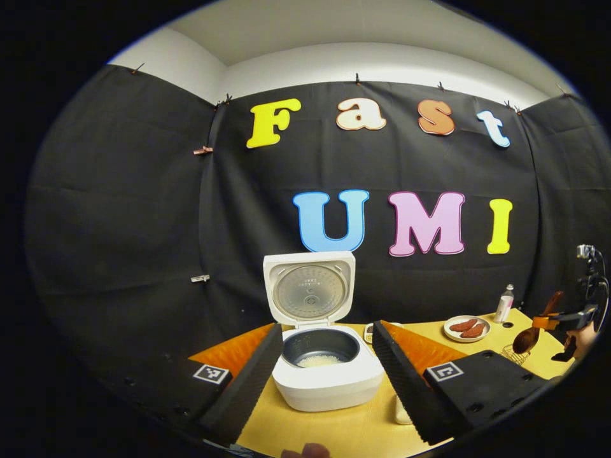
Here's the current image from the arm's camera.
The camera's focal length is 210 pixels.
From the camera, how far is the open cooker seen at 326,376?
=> I'd estimate 28.1 centimetres.
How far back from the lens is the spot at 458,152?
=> Its depth is about 70.1 centimetres.
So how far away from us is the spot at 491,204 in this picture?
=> Estimated at 67.0 centimetres.
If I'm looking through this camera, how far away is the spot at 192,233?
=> 91.1 centimetres, roughly.
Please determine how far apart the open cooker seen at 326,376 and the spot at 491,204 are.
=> 104.4 centimetres
